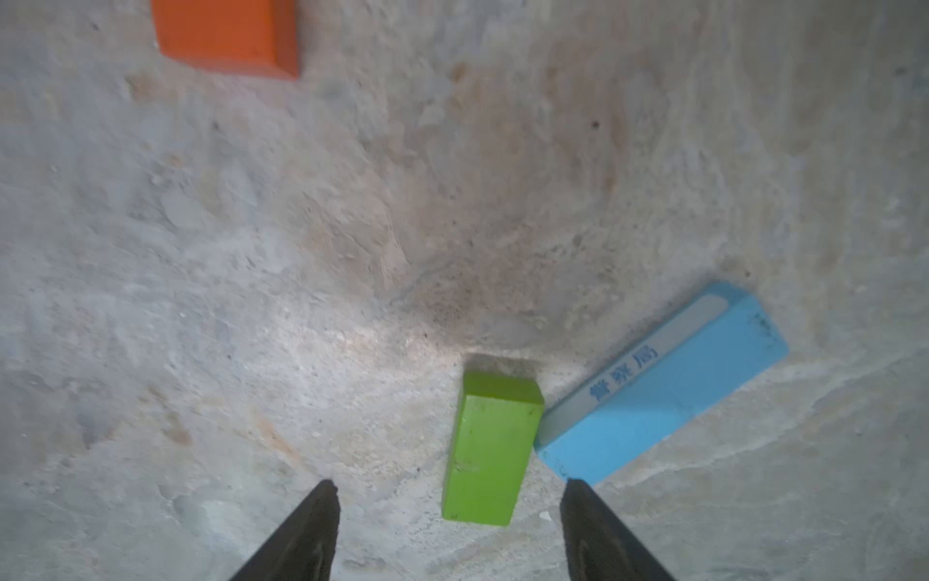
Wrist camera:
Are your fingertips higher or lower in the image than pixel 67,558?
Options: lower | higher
higher
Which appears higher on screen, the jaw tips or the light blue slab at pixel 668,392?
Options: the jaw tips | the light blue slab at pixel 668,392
the light blue slab at pixel 668,392
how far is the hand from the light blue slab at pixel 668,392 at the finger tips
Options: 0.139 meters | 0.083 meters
0.083 meters
